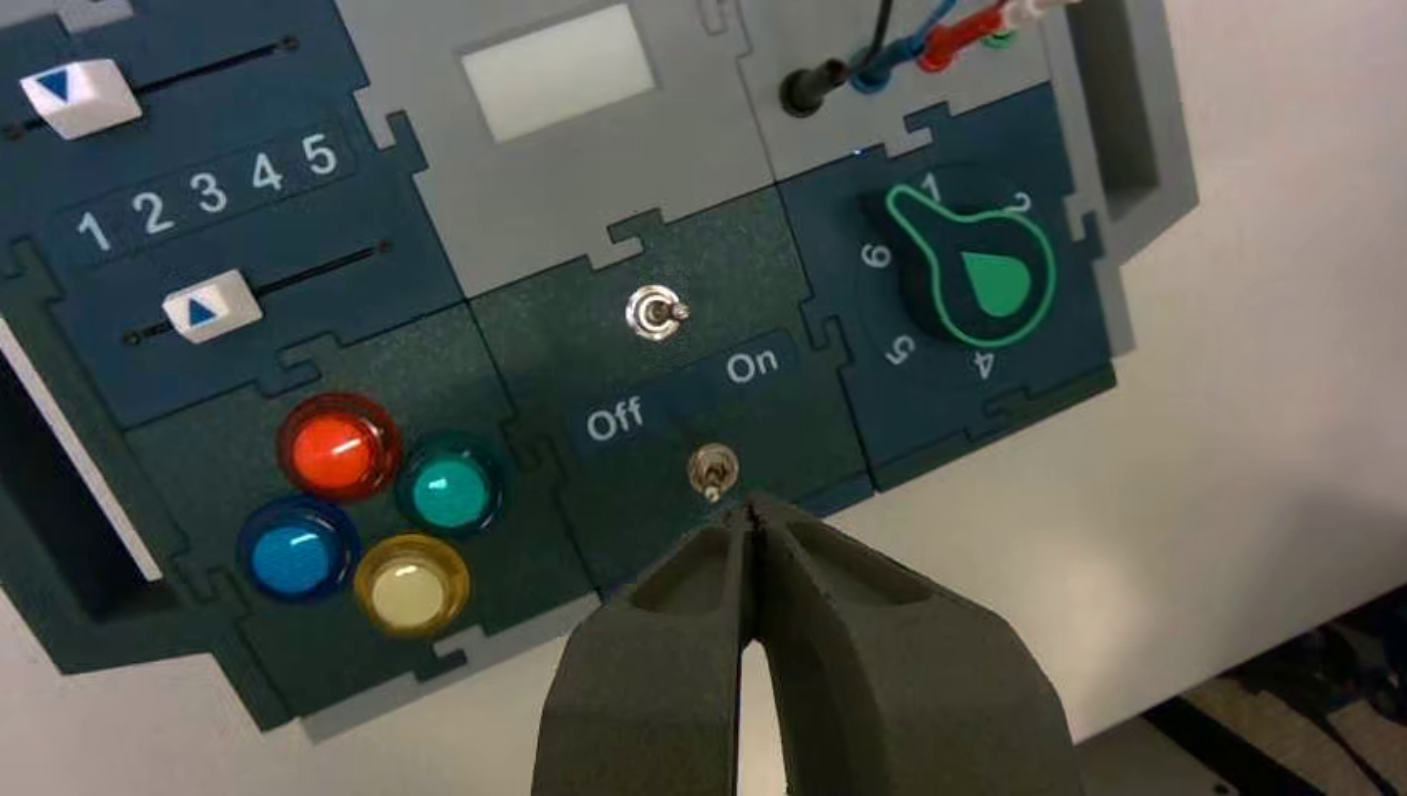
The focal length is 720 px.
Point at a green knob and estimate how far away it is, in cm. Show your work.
Location: (978, 272)
Opposite edges: (901, 257), (1054, 291)
Apparent size = sqrt((1054 - 901)**2 + (291 - 257)**2) = 157 px
Physical size ~ 5.0 cm
Depth = focal length * physical size / apparent size = 720 * 5.0 / 157 = 22.9 cm
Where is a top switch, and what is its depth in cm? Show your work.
Location: (657, 310)
Opposite edges: (635, 292), (676, 333)
Apparent size = sqrt((676 - 635)**2 + (333 - 292)**2) = 58 px
Physical size ~ 1.8 cm
Depth = focal length * physical size / apparent size = 720 * 1.8 / 58 = 22.3 cm
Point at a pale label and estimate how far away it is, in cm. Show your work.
Location: (558, 70)
Opposite edges: (478, 101), (641, 43)
Apparent size = sqrt((641 - 478)**2 + (101 - 43)**2) = 173 px
Physical size ~ 4.9 cm
Depth = focal length * physical size / apparent size = 720 * 4.9 / 173 = 20.4 cm
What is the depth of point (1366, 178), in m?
0.364
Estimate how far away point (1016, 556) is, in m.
0.362
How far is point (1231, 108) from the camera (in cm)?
34.3
